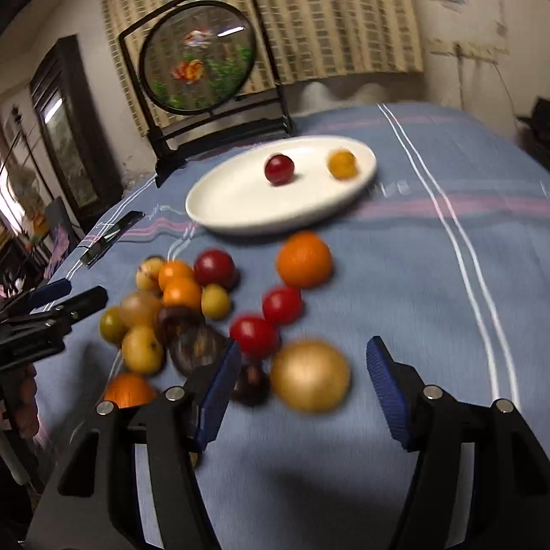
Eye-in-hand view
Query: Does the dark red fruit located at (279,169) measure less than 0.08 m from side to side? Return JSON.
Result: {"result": true}
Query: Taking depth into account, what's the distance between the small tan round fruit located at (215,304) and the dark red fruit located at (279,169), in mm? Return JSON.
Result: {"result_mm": 213}
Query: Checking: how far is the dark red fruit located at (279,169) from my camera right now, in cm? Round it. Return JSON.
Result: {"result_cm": 33}
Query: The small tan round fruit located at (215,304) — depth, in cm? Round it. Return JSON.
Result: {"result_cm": 20}
